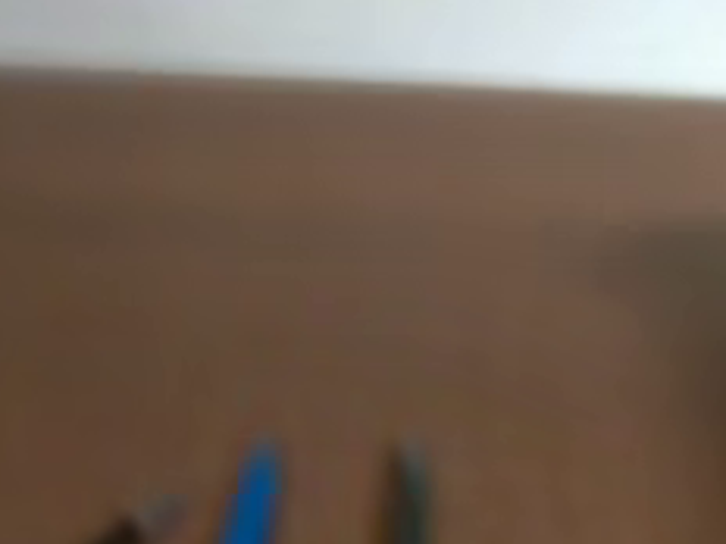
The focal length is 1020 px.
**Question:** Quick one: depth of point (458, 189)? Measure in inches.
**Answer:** 19.7 inches

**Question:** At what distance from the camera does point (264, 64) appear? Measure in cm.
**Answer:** 61.7 centimeters

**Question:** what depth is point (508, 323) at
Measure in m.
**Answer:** 0.405 meters

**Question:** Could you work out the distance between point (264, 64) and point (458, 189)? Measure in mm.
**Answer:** 179 millimeters

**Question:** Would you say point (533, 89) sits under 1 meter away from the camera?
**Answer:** yes

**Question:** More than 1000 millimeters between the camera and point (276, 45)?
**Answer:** no

